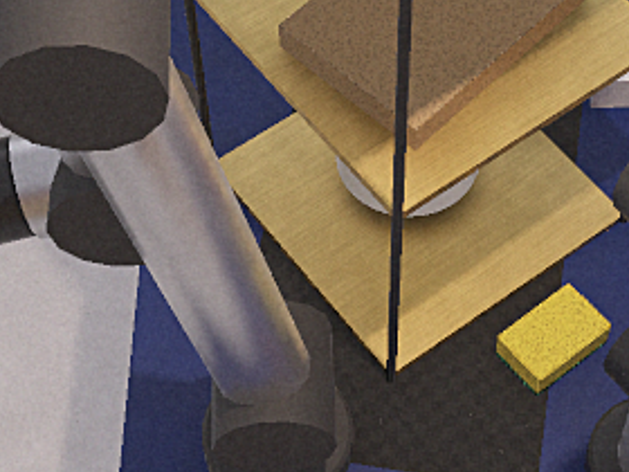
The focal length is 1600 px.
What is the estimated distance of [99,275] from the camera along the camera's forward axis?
2.58m

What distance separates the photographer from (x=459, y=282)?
153.4 cm

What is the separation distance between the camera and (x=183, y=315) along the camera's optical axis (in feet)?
3.88

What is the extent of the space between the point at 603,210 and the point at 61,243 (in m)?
0.65

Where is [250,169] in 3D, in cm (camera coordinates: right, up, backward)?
(-6.4, 6.6, -160.7)

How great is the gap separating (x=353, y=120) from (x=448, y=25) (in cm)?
11.1

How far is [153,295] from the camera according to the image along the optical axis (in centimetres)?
154.6

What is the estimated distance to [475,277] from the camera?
1.54m

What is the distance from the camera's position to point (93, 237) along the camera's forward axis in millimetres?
1107

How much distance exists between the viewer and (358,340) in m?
1.51

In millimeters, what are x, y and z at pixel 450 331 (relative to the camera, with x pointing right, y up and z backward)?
(128, -90, -1506)

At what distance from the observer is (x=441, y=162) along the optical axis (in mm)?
1274

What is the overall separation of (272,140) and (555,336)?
0.36 meters

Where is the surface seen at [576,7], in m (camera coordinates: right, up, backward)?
(0.223, 0.194, -1.354)

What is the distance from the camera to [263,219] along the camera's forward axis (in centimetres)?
157.6
